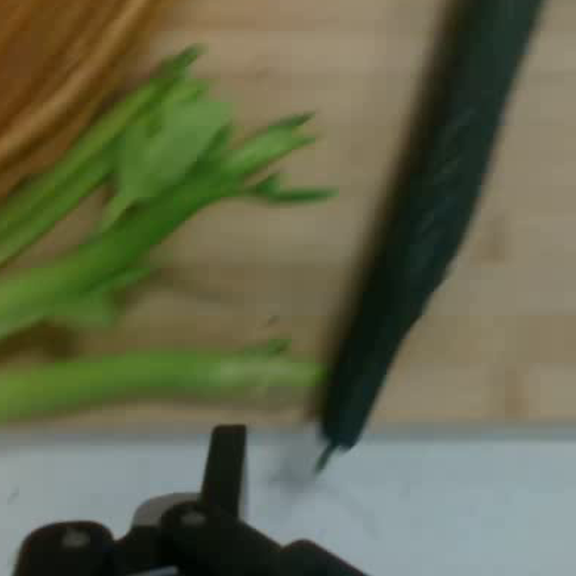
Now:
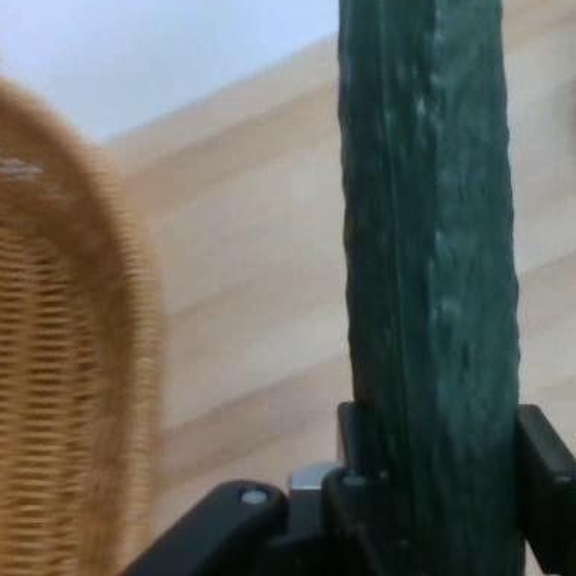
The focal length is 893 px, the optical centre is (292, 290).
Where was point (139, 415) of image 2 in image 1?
out of view
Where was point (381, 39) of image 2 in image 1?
out of view
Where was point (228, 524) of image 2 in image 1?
on the gripper
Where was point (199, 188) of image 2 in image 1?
out of view
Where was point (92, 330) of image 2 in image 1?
out of view
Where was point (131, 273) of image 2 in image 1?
out of view
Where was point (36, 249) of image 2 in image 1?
out of view
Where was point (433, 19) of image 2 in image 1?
out of view
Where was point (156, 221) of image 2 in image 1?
out of view
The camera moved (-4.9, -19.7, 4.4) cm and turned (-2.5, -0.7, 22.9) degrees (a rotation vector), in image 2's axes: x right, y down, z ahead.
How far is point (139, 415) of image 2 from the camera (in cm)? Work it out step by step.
Same point in image 1: out of view, so can't triangulate
Estimated depth ≈ 32.3 cm
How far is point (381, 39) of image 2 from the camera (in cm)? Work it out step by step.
Same point in image 1: out of view, so can't triangulate
Estimated depth ≈ 15.9 cm
